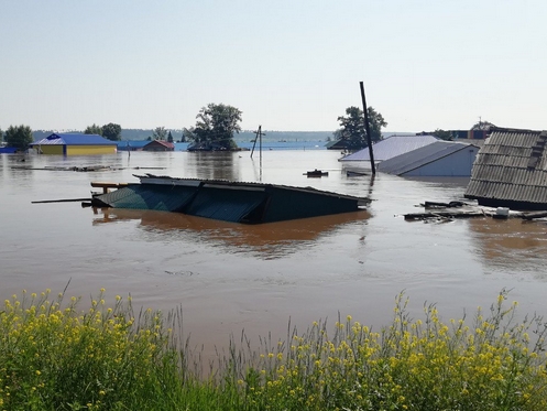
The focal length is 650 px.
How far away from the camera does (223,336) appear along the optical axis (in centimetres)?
865

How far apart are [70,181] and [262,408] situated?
38115 mm

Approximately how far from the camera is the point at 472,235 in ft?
60.1

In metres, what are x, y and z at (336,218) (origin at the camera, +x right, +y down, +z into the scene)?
(2.03, 0.43, 21.28)

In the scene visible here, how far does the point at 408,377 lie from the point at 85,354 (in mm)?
2580

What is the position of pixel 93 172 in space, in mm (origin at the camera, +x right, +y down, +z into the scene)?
(-14289, -2614, 51307)

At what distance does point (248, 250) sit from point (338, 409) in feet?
35.5

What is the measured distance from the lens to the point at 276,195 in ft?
65.5

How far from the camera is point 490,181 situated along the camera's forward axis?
25.4 metres

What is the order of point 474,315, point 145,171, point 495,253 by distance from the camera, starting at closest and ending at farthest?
point 474,315
point 495,253
point 145,171

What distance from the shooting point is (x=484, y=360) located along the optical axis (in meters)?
5.18

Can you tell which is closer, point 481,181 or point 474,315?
point 474,315

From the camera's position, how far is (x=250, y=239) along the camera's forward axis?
16.9 m

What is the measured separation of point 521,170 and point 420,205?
12.9 ft

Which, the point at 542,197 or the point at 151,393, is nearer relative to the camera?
the point at 151,393

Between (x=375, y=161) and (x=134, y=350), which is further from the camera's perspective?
(x=375, y=161)

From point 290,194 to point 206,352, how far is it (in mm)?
12634

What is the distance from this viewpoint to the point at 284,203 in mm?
20199

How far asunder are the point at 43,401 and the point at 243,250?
10.7 m

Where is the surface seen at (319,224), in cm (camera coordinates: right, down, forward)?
(140, 57, 1997)

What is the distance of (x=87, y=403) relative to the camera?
4.68 metres

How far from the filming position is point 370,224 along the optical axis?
20.3m

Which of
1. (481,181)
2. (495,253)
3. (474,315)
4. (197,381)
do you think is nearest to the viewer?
(197,381)
